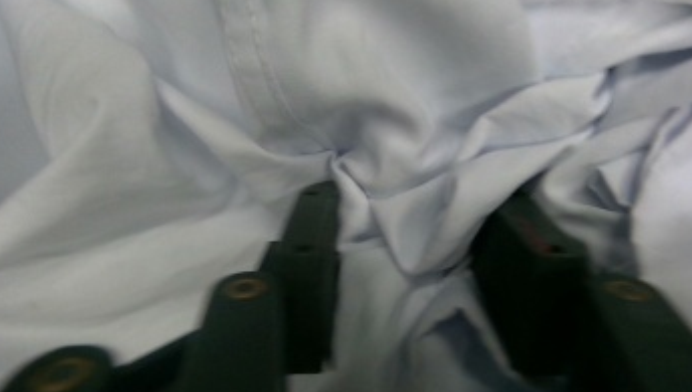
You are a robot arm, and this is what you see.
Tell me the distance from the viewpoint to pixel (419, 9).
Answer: Maybe 89 millimetres.
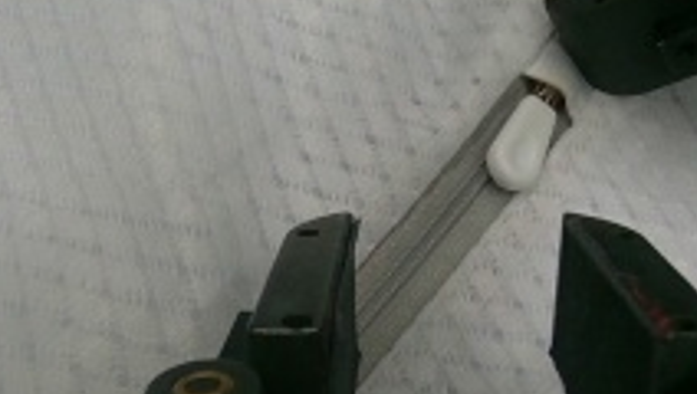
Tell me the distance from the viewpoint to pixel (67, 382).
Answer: Maybe 118 millimetres.
